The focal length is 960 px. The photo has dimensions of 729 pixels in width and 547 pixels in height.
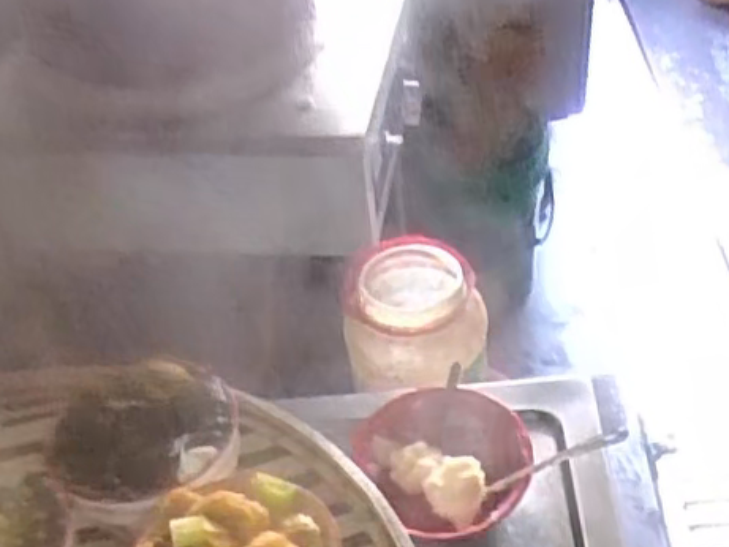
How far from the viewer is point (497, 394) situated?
99.9 cm

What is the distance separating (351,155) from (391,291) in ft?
0.634

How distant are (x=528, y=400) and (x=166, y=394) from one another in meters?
0.436

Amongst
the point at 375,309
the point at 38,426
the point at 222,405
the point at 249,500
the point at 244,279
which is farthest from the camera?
the point at 244,279

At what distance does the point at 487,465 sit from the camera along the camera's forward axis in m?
0.948

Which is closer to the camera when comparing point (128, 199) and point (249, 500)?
point (249, 500)

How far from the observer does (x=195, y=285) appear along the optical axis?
58.85 inches

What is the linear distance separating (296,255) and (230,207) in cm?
14.7

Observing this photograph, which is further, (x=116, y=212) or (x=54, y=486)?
(x=116, y=212)

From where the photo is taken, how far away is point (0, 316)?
1.630 metres

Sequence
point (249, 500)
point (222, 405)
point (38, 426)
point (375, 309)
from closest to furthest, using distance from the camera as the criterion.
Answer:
point (249, 500), point (222, 405), point (38, 426), point (375, 309)

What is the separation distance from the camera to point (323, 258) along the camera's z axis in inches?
57.07

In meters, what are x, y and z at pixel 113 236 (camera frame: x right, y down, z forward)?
(-0.352, -0.051, 1.374)

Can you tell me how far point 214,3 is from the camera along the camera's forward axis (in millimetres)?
1220

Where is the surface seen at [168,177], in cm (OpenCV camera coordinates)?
(-25.4, -12.3, 127.1)

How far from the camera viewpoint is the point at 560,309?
205.2 centimetres

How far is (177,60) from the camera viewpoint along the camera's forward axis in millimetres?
1289

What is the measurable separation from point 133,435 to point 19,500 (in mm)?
84

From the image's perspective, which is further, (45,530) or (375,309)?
(375,309)

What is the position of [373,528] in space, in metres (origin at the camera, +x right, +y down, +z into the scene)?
(0.007, 0.185, 0.689)

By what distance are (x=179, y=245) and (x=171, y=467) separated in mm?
750

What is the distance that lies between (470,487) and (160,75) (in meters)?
0.726

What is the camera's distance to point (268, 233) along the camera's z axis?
1.382 metres
